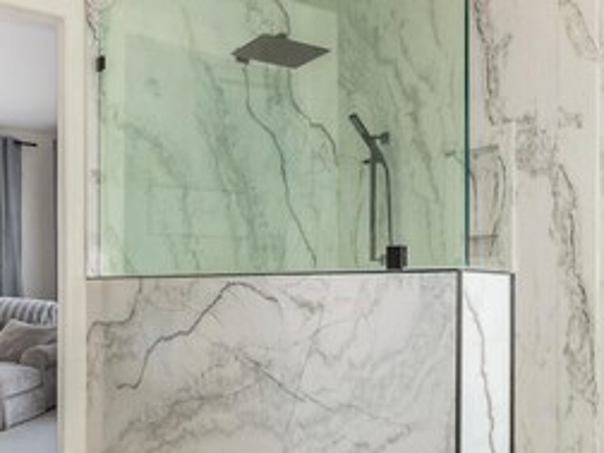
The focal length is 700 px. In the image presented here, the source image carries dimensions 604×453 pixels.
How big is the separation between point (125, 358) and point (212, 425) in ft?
2.34

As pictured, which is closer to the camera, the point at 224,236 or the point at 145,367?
the point at 224,236

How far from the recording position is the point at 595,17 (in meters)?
2.25

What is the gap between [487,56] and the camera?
2704 millimetres

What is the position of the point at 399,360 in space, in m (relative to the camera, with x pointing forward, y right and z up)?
(1.29, 0.18, -0.25)

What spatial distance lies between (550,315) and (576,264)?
0.71 ft

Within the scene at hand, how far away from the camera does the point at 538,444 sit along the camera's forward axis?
92.8 inches

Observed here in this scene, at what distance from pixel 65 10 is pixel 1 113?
4404 millimetres

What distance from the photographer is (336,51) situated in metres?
1.71

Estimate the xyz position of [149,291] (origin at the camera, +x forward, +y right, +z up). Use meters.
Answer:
(2.42, -0.45, -0.21)

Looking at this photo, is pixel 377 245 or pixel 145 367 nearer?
pixel 377 245

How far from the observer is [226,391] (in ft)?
6.27

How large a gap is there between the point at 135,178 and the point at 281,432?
4.46ft

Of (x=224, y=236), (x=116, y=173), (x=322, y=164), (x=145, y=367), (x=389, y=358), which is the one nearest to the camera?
(x=389, y=358)

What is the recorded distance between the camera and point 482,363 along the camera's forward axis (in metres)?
1.19

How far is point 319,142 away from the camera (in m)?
1.74

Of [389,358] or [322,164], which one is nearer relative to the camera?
[389,358]

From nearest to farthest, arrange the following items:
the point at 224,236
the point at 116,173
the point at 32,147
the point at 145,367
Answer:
1. the point at 224,236
2. the point at 145,367
3. the point at 116,173
4. the point at 32,147

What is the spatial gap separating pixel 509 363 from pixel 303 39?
98cm

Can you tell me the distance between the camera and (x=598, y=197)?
219 centimetres

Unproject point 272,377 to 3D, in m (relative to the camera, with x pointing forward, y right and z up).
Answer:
(1.70, -0.06, -0.36)

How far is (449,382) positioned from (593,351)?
1.25 metres

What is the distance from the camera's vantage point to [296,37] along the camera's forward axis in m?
1.85
